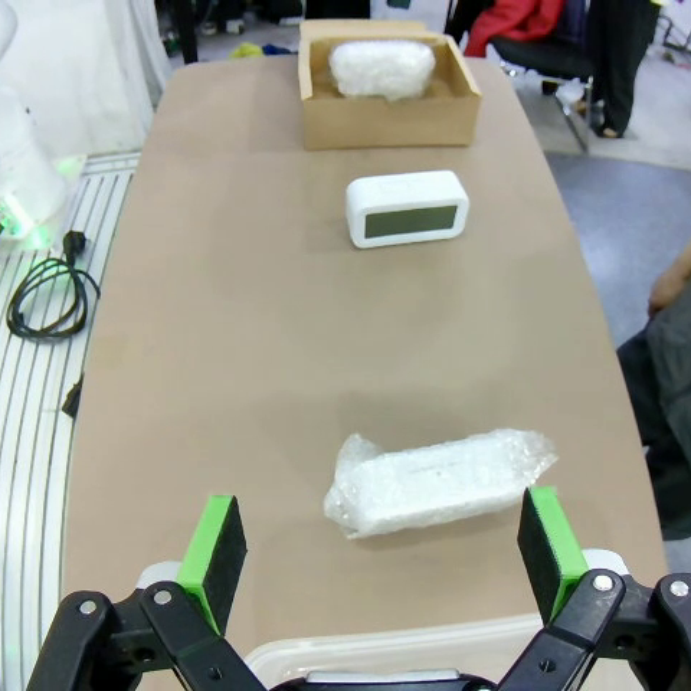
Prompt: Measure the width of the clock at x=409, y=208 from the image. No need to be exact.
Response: It measures about 8 centimeters.

